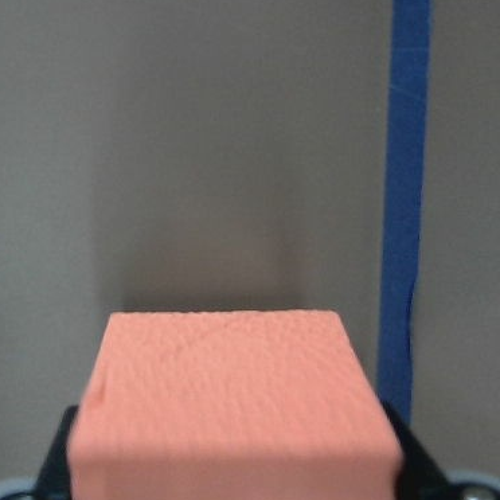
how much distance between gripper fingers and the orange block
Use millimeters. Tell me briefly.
The straight-line distance between the gripper tips and the orange block is 44 mm.

